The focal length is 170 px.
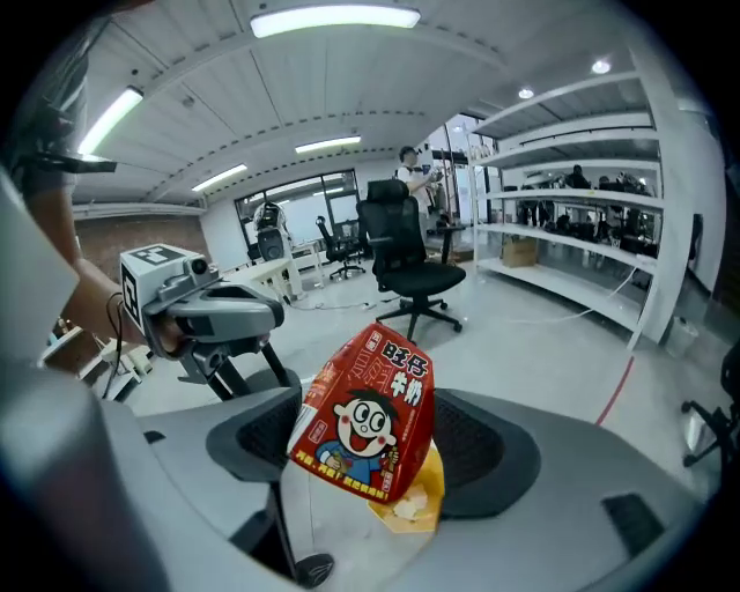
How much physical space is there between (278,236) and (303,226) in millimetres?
3014

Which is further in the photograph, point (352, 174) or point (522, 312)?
point (352, 174)

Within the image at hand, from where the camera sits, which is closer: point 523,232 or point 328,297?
point 523,232

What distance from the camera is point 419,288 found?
0.978m

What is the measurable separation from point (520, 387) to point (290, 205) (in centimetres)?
573.1

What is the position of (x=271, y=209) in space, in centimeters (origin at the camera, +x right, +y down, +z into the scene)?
(-125.2, -123.4, 200.5)

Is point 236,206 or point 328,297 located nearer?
point 328,297

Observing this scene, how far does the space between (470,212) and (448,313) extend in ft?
20.666

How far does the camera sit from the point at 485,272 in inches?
86.39

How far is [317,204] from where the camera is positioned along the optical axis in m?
4.551

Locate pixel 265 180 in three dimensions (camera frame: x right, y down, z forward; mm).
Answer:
(-2774, -3377, 3894)

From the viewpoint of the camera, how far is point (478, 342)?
42.94 inches

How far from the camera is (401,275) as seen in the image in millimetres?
1217

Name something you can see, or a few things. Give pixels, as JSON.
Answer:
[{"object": "red snack packet", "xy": [367, 416]}]

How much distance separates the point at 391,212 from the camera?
4.204 ft

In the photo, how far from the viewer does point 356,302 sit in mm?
2137

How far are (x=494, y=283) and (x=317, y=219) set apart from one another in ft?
9.662

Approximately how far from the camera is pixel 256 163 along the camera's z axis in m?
3.052
